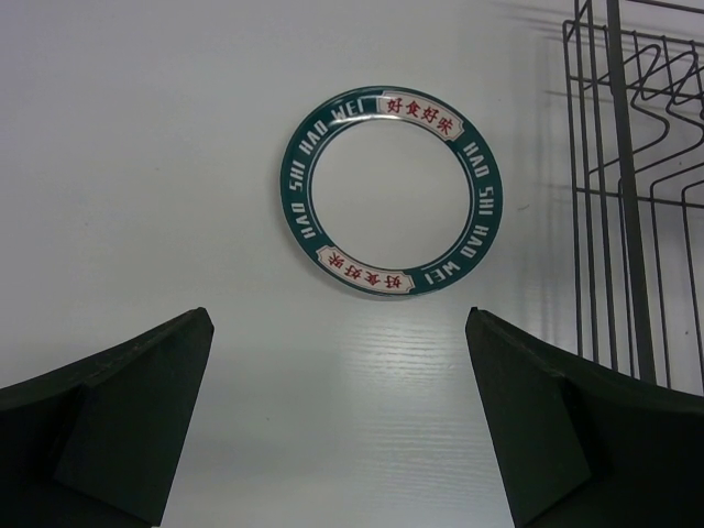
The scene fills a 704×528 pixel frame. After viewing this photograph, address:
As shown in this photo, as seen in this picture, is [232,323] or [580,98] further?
[580,98]

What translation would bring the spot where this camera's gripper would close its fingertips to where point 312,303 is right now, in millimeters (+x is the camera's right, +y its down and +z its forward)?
(-26, 11, 181)

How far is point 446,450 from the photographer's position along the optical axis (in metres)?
0.317

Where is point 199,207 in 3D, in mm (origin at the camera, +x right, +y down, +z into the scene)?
(-123, -45, 337)

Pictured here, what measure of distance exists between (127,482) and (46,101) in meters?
0.366

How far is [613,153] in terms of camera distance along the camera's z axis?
0.394 metres

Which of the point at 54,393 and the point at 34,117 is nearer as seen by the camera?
the point at 54,393

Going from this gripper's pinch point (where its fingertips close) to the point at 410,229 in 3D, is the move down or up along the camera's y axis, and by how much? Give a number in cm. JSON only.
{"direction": "up", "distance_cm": 4.7}

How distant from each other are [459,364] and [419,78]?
25.3 cm

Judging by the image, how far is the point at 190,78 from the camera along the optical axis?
362mm

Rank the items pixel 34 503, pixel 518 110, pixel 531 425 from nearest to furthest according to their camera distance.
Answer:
pixel 34 503, pixel 531 425, pixel 518 110

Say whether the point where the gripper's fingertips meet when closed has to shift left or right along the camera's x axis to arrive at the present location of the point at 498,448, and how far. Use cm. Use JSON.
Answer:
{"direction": "right", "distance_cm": 4.6}

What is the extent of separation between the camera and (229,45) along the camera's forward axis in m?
0.374

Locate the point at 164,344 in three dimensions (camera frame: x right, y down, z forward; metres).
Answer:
(-0.050, 0.021, 0.112)

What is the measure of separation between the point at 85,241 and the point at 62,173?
60 mm

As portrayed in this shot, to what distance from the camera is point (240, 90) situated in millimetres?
365

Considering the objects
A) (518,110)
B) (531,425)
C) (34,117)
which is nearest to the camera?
(531,425)

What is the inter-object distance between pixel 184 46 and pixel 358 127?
0.546 ft

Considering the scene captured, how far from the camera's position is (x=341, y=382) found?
1.048 ft

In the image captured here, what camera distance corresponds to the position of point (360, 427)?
313 millimetres

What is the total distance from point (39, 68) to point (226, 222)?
20.3 centimetres

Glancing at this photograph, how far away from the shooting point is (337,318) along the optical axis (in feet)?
1.083

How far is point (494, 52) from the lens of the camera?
0.405 meters

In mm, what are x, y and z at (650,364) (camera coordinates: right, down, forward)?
(162, 55, 235)

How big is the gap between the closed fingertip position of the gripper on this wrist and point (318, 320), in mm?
182

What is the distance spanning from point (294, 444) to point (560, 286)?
0.809 ft
